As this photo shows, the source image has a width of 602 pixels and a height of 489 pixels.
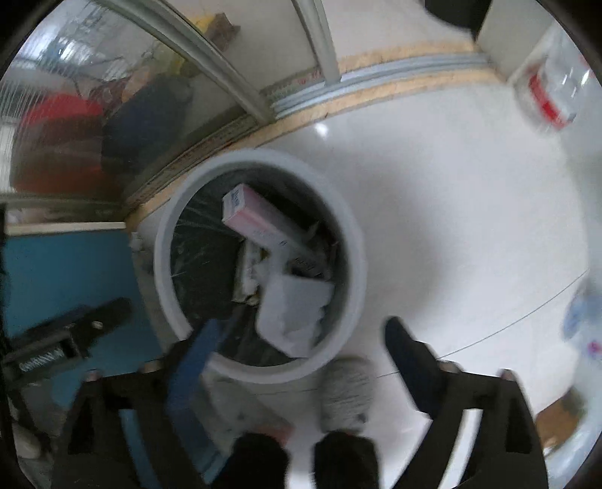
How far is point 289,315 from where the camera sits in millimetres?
256

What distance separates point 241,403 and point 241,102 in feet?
2.37

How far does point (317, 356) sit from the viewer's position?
0.20m

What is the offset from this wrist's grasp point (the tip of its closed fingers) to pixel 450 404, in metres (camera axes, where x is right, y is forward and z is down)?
(0.047, -0.078, 0.011)

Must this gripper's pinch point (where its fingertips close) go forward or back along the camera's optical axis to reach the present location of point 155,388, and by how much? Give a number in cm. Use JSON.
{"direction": "back", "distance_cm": 7.2}

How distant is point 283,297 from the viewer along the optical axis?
0.27 meters

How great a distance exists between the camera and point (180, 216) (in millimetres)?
255

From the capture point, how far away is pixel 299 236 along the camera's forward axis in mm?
319

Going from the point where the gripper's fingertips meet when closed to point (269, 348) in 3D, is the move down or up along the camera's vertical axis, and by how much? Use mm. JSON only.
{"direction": "down", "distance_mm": 78}

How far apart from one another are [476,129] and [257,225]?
1.696ft

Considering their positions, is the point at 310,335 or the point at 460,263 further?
the point at 460,263

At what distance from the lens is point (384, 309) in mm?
442

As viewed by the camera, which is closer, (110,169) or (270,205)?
(270,205)

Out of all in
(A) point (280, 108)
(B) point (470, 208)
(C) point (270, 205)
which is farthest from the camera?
(A) point (280, 108)

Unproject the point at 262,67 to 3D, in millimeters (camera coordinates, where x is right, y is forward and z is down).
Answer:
(-72, 337, -368)

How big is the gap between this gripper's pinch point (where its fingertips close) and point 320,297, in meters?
0.14

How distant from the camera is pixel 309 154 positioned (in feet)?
1.47

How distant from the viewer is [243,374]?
0.23 meters

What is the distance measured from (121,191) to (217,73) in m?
0.48

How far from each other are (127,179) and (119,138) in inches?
7.67

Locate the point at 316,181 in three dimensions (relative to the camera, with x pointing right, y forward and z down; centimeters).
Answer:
(1.3, 17.3, -5.8)

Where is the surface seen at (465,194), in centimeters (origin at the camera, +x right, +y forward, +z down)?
(34.2, 37.8, -12.9)

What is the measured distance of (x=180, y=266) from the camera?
281 millimetres

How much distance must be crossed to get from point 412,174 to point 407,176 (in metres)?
0.01

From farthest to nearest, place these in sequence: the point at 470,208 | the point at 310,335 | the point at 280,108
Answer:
the point at 280,108 → the point at 470,208 → the point at 310,335

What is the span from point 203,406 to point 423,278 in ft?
2.23

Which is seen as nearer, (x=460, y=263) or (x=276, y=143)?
(x=460, y=263)
